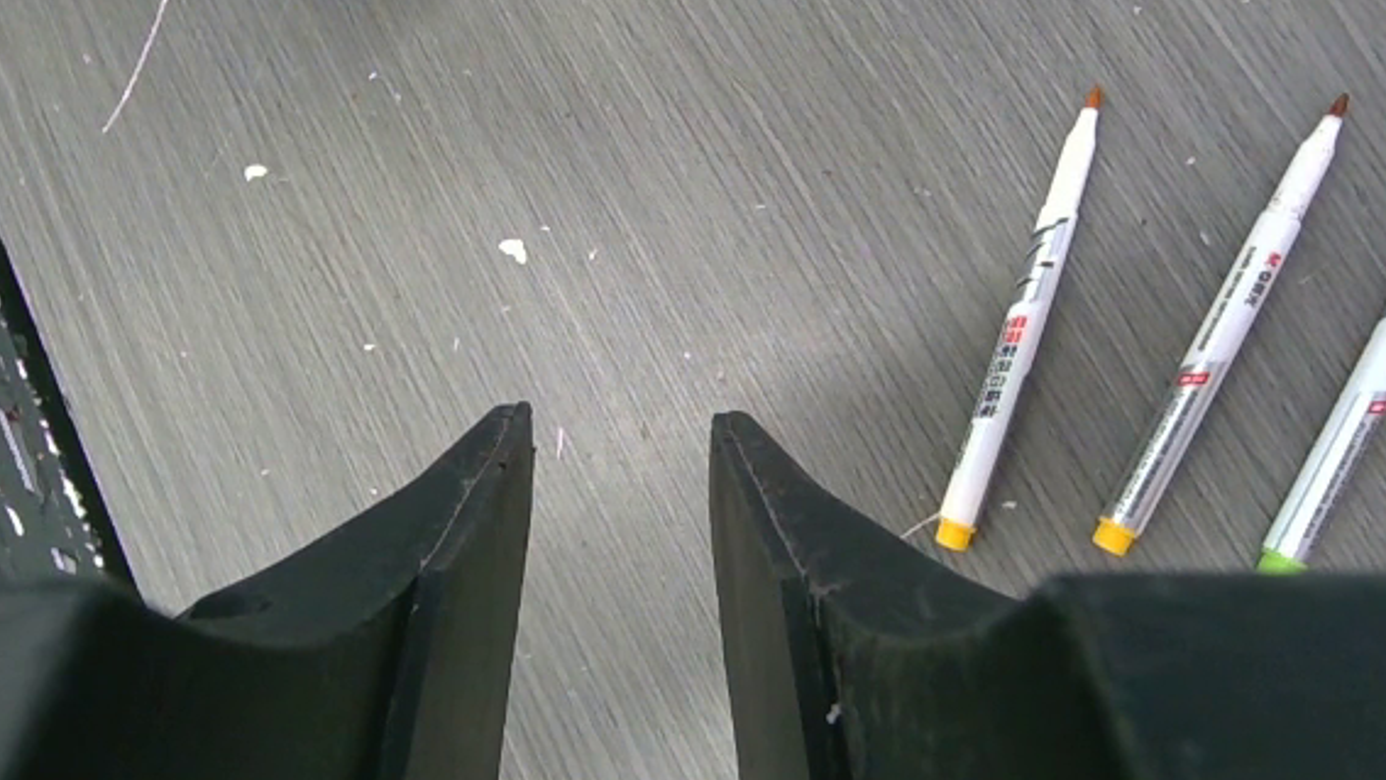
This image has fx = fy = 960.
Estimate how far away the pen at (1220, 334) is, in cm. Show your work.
Physical size ≈ 13.6 cm
Opposite edges: (1107, 551), (1346, 96)
Size in the image = √((1346 - 1107)² + (551 - 96)²) = 514 px
Depth = focal length · physical size / size in the image = 960 · 13.6 / 514 = 25.4 cm
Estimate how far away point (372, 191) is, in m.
0.334
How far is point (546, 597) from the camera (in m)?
0.310
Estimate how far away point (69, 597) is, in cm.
3.5
